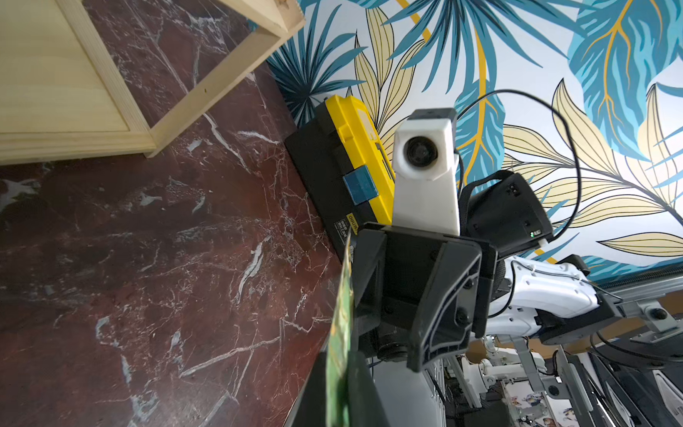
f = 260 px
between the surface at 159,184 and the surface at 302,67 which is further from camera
the surface at 302,67
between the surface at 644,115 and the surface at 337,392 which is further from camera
the surface at 644,115
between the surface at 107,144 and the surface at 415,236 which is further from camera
the surface at 107,144
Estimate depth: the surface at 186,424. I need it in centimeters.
about 23.9 cm
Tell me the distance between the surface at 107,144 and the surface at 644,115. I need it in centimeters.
about 90.7 cm
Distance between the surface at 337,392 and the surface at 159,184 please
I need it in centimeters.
about 32.2 cm
